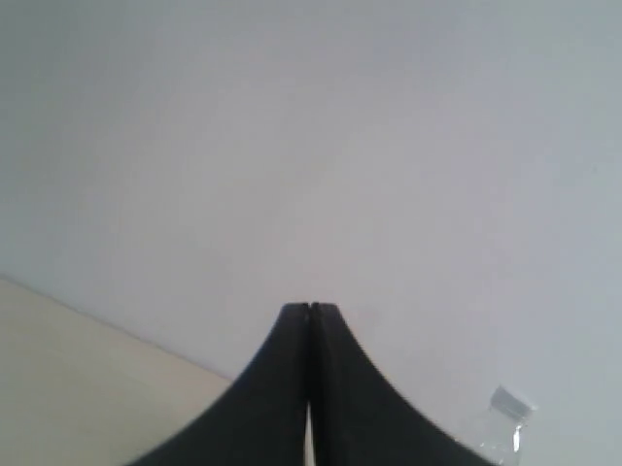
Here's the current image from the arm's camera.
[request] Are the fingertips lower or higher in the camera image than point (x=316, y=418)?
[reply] The fingertips are higher in the camera image.
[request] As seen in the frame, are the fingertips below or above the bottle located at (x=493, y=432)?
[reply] In the frame, the fingertips are above the bottle located at (x=493, y=432).
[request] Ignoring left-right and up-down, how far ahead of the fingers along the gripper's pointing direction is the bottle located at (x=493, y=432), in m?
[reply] Around 0.274 metres forward.
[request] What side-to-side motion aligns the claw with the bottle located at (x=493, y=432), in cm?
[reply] Estimate: 18.2 centimetres right.
